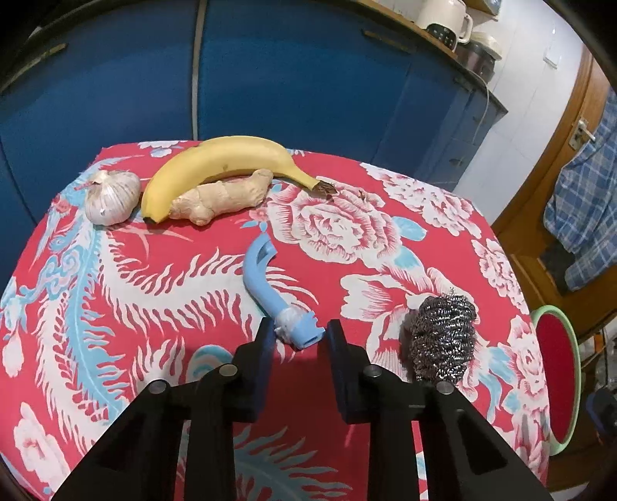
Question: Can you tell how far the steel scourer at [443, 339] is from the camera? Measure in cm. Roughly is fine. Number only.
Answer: 11

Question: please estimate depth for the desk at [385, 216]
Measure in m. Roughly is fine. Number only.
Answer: 0.22

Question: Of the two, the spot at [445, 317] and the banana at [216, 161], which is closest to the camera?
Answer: spot at [445, 317]

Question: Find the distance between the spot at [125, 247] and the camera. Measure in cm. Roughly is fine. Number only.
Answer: 14

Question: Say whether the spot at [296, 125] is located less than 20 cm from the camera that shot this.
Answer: no

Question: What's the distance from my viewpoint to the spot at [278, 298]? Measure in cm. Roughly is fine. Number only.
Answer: 13

